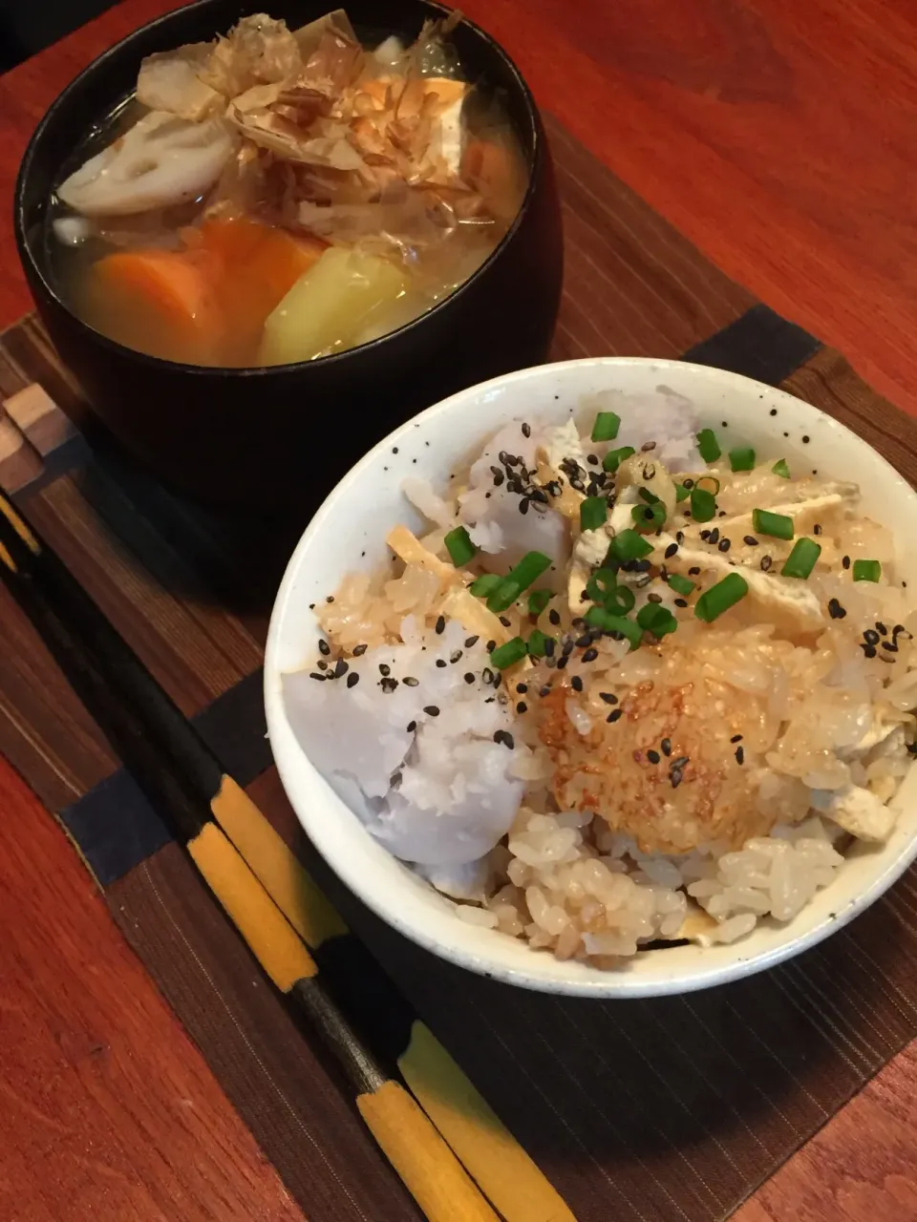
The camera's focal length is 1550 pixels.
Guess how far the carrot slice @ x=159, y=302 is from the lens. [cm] About 32.8 cm.
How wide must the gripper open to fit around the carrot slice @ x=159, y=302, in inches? About 0.9 in.
